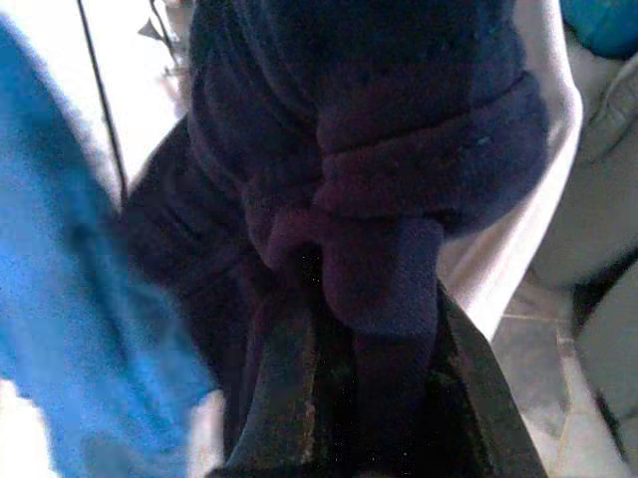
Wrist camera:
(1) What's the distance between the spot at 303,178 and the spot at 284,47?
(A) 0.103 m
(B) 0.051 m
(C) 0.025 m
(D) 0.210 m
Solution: (C)
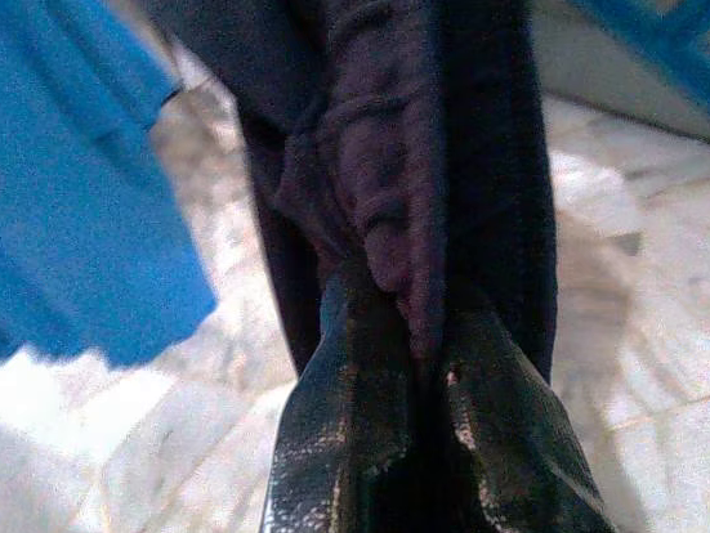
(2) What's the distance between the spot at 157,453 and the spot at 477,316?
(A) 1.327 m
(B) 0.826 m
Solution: (B)
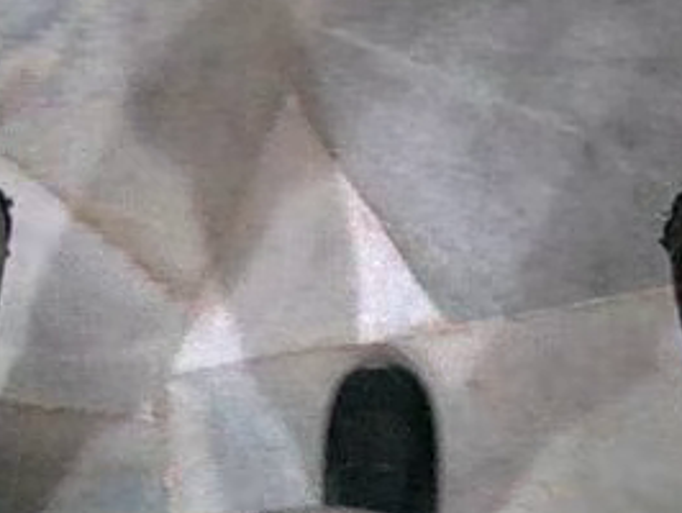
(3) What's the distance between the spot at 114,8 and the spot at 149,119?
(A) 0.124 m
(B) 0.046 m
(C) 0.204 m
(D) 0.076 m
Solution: (D)
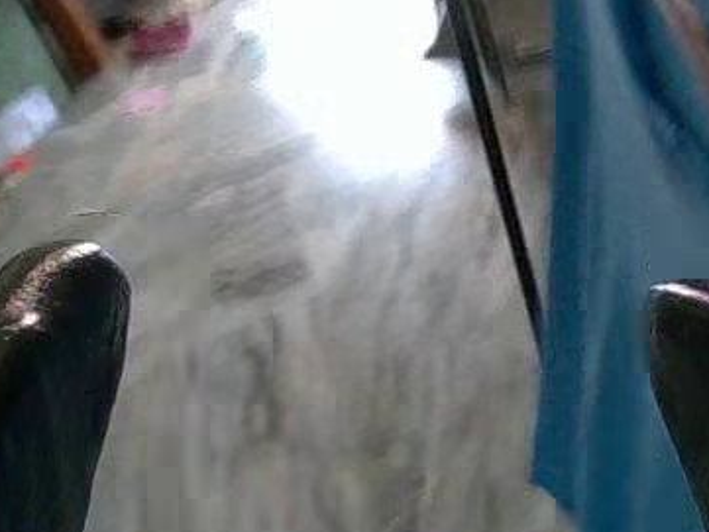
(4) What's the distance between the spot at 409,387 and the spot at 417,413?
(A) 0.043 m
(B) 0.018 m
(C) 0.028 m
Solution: (A)
